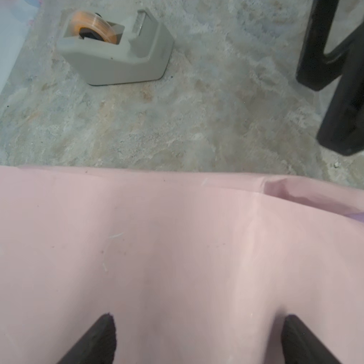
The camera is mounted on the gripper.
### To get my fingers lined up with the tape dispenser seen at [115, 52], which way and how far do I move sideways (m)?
0.084 metres to the left.

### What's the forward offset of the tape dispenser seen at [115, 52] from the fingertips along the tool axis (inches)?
8.6 inches.

